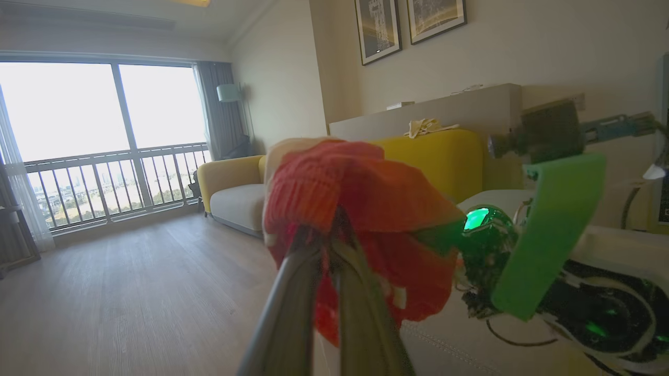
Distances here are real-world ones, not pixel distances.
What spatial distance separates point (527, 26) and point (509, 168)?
0.858 m

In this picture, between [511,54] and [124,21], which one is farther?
[124,21]

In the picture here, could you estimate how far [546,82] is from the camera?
1.418m

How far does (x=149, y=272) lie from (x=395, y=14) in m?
2.590

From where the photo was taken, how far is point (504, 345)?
37.1 centimetres

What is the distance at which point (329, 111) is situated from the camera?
243.0 cm

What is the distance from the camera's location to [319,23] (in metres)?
2.350

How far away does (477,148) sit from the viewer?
137.4cm

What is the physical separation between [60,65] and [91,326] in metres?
2.833

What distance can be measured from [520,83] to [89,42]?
12.652ft

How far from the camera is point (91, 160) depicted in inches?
104.91

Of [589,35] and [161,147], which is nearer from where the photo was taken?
[589,35]

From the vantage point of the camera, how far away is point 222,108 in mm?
3434

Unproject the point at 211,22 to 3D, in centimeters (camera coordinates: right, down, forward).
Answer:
(-141.7, -185.0, 294.0)

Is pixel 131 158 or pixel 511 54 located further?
pixel 131 158

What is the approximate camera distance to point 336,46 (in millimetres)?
2486

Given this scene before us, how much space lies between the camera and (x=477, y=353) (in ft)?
1.239

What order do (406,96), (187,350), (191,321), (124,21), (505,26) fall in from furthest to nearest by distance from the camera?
(124,21) → (406,96) → (505,26) → (191,321) → (187,350)

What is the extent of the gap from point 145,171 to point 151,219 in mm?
578

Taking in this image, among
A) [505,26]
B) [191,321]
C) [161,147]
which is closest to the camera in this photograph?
[191,321]

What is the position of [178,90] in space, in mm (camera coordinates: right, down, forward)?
(-1956, -1151, 3211)

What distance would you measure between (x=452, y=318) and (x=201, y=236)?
7.566 feet

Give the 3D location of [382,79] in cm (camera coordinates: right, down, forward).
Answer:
(43.2, -87.6, 221.4)
